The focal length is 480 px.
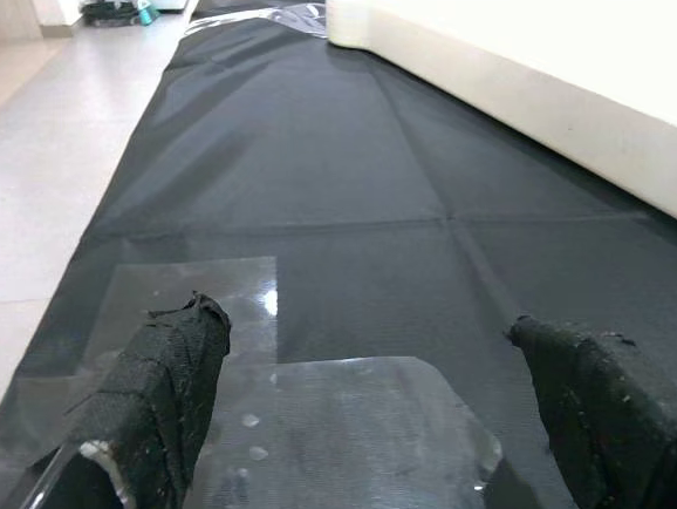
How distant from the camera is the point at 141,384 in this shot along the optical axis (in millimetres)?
67

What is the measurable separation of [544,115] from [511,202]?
0.222ft

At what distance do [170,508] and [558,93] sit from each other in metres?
0.249

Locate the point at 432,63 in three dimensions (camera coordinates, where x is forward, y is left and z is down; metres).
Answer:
(0.318, -0.063, -0.128)

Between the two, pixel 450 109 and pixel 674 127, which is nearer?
pixel 674 127

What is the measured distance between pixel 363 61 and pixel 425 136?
13.1cm

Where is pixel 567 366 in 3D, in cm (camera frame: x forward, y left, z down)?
(8.1, -4.0, 2.0)

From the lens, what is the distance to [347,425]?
5.02 inches

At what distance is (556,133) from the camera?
9.76 inches

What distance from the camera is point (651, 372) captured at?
69 mm

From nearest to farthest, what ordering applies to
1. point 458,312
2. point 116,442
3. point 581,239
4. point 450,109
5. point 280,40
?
1. point 116,442
2. point 458,312
3. point 581,239
4. point 450,109
5. point 280,40

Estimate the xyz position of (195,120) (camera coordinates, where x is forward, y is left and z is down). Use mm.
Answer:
(281, 84, -79)

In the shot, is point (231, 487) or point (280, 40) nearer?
point (231, 487)

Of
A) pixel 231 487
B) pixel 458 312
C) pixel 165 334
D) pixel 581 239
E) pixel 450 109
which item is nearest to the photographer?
pixel 165 334

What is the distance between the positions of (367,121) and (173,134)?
11.1 centimetres

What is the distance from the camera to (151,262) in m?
0.183

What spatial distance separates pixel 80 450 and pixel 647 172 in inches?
9.34

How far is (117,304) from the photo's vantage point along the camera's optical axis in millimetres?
165

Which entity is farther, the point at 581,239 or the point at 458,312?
the point at 581,239

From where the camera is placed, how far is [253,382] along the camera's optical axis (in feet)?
0.453

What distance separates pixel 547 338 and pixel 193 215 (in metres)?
0.160

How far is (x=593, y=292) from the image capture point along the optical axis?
0.561ft

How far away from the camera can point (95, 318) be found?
6.28 inches
